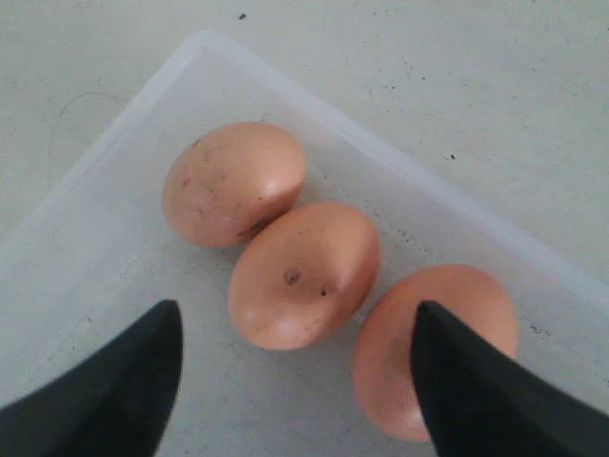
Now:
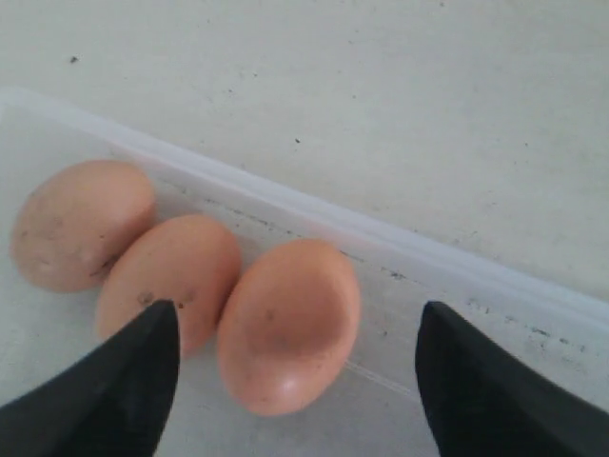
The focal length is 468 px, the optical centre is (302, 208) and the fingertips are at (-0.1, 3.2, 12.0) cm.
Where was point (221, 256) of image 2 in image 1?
[370, 253]
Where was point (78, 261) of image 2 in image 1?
[230, 218]
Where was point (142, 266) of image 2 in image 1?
[291, 239]
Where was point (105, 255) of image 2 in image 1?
[256, 218]
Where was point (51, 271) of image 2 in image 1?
[204, 223]
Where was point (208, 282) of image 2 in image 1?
[353, 276]
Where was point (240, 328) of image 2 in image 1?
[388, 340]
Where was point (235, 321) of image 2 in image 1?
[383, 330]
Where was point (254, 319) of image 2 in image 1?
[402, 333]
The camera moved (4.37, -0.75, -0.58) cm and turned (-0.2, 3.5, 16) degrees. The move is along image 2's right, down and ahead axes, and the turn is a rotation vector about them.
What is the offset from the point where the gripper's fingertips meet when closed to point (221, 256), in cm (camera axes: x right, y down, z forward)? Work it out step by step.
In image 1: (370, 253)
Lens distortion: small
Without the rotation = (370, 253) rotated by (0.2, -3.5, -16) degrees = (351, 235)
Parallax in x = 351 − 221 = 130 px
Pixels from centre = 351 − 302 = 49 px
Depth = (focal length × move right − pixels from centre × move ahead) / parallax = (468 × 4.37 − 49 × (-0.58)) / 130 = (2045.16 − (-28.42)) / 130 = 2073.58 / 130 = 16.0 cm
Right of the camera = (x − centre x) × depth / focal length = (221 − 302) × 16.0 / 468 = -2.8 cm
Down from the camera = (y − centre y) × depth / focal length = (256 − 208) × 16.0 / 468 = 1.6 cm
Offset = (right, down, depth) − fingertips = (-2.8, 1.6, 16.0) − (-0.1, 3.2, 12.0) = (-2.7, -1.6, 4.0) cm
Between the fingers? no
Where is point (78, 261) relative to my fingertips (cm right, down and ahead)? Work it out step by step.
In image 1: (230, 218)
Lens distortion: small
Without the rotation = (230, 218) rotated by (0.2, -3.5, -16) degrees = (206, 240)
Parallax in x = 206 − 78 = 128 px
Pixels from centre = 206 − 302 = -96 px
Depth = (focal length × move right − pixels from centre × move ahead) / parallax = (468 × 4.37 − (-96) × (-0.58)) / 128 = (2045.16 − 55.68) / 128 = 1989.48 / 128 = 15.5 cm
Right of the camera = (x − centre x) × depth / focal length = (78 − 302) × 15.5 / 468 = -7.4 cm
Down from the camera = (y − centre y) × depth / focal length = (261 − 208) × 15.5 / 468 = 1.8 cm
Offset = (right, down, depth) − fingertips = (-7.4, 1.8, 15.5) − (-0.1, 3.2, 12.0) = (-7.3, -1.4, 3.5) cm
Between the fingers? no
